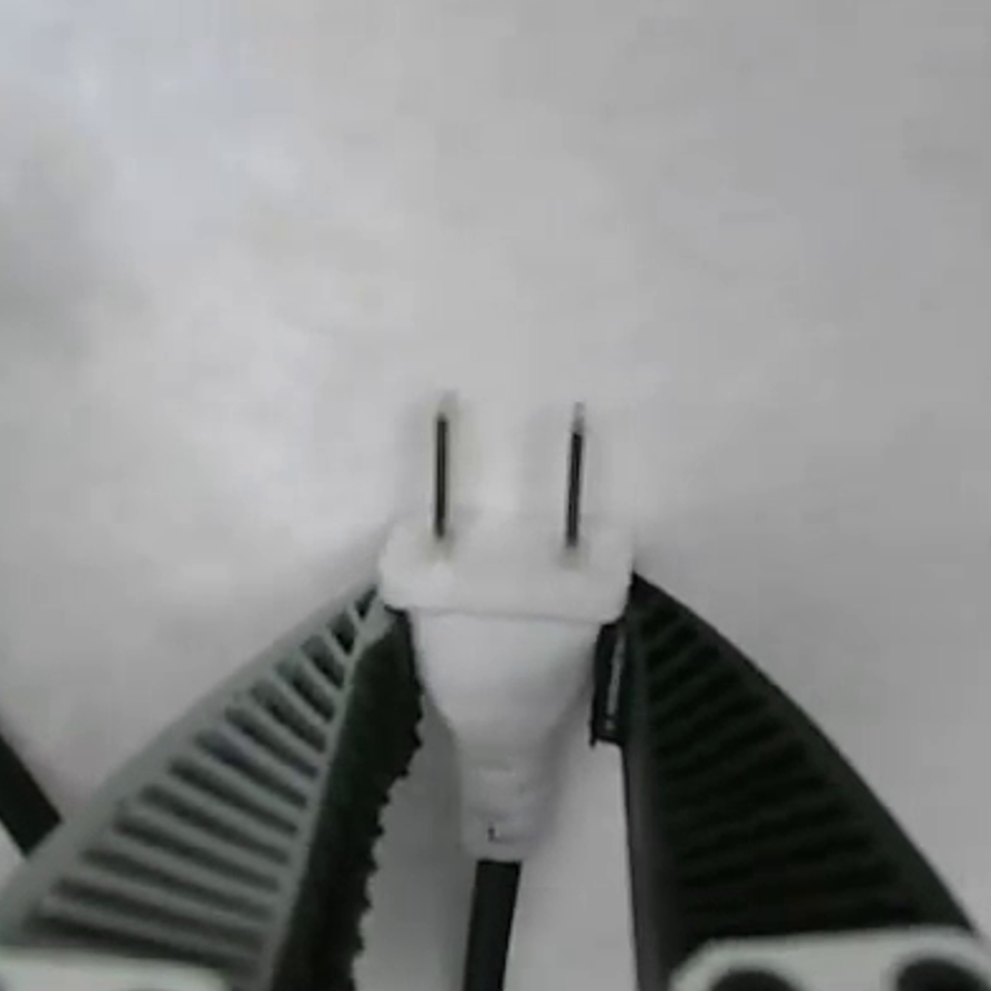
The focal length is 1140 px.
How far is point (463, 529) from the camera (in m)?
0.123
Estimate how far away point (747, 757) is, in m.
0.099
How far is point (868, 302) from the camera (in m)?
0.114
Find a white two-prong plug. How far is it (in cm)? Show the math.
Position in the image: (506, 597)
Endpoints: (381, 581), (590, 656)
Span in the image = sqrt((590 - 381)^2 + (656 - 581)^2) = 222 px
Real span ≈ 2.3 cm
Depth = focal length * real span / span in the image = 1140 * 2.3 / 222 = 11.8 cm
